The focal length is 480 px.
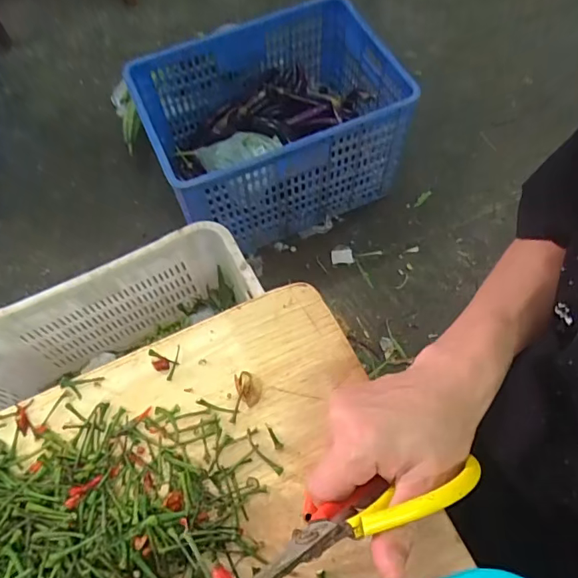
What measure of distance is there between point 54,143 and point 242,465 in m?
1.423

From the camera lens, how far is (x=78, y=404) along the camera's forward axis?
1.319ft

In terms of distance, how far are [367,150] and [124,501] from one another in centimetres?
100.5

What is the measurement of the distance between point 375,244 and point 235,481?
3.411 ft

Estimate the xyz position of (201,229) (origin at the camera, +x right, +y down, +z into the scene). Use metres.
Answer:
(-0.188, -0.130, 1.033)

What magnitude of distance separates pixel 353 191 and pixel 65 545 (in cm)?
112.5

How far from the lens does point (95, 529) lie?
1.176 ft

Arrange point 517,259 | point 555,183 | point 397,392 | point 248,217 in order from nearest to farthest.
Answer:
point 397,392 < point 555,183 < point 517,259 < point 248,217

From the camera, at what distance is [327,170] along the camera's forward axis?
118.0 centimetres

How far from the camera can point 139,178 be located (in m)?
1.432

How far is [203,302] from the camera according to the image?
117.1 cm

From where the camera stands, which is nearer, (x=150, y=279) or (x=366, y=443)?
(x=366, y=443)

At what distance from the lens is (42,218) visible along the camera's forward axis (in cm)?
136.6

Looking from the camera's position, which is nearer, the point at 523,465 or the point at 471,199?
the point at 523,465

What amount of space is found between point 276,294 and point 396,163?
970 mm

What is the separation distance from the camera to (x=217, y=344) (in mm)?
419

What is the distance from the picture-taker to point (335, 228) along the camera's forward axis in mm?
1360

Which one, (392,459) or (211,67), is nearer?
(392,459)

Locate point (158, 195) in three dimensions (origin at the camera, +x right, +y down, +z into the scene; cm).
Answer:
(-39.2, -28.2, 143.6)

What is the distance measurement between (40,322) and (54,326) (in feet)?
0.120

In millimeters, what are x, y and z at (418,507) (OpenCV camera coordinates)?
(69, 117, 260)

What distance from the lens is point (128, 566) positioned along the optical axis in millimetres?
342

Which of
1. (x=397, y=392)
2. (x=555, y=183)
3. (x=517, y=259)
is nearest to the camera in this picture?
(x=397, y=392)
